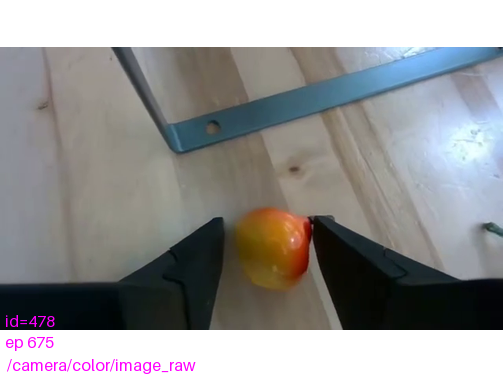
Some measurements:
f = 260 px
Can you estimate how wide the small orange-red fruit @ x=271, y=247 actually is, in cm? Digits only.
2.7

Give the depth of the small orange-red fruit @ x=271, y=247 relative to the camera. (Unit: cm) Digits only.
9.4

